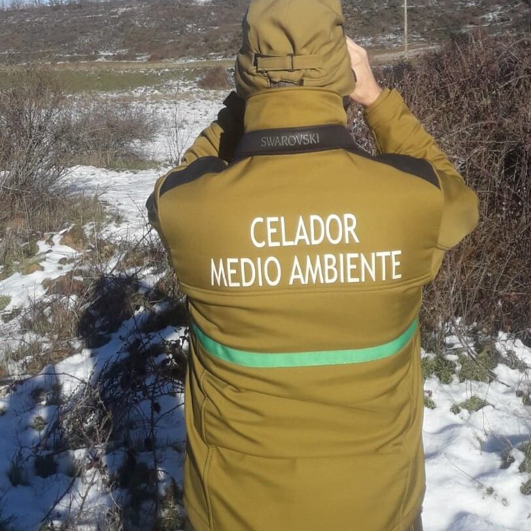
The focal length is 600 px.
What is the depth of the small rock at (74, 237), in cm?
634.8
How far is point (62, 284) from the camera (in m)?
5.129
